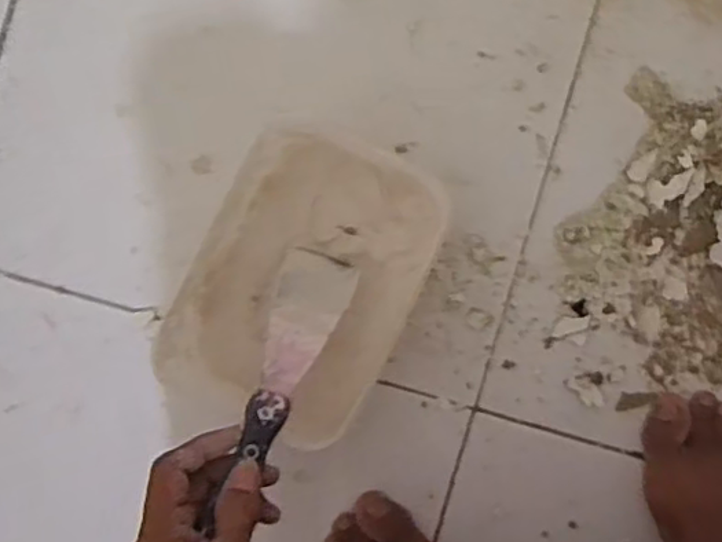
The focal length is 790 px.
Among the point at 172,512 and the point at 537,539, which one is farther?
the point at 537,539

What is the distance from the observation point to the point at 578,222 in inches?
22.45

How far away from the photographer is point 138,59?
0.602m

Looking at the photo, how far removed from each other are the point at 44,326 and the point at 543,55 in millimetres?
417

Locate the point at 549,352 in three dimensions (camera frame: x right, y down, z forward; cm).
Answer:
(14.2, 6.1, 57.7)

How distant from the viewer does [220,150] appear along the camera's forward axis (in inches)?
23.47

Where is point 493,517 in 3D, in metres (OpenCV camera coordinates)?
(0.101, 0.186, 0.587)

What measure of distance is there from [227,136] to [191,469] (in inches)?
9.52

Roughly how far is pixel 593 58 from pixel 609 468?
0.308m

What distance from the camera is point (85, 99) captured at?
0.605 metres

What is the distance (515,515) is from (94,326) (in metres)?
0.343

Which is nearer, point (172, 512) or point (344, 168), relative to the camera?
point (172, 512)

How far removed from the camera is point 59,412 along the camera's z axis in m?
0.629

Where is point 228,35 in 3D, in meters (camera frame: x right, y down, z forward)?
(-0.092, -0.172, 0.596)

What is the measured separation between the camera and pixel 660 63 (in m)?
0.565

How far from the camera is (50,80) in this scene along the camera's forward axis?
23.98 inches

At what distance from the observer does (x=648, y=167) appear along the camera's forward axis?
1.833 ft

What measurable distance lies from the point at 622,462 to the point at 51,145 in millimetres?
478

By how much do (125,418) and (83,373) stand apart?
0.046 m

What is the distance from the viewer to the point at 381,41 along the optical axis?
23.03 inches
